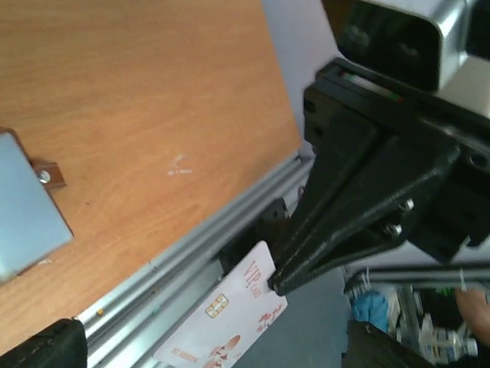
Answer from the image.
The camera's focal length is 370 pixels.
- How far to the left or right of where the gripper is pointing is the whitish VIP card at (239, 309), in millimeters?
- right 10 mm
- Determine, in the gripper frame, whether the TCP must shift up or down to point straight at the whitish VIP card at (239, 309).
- down
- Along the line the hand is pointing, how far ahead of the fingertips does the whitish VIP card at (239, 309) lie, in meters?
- about 0.046 m
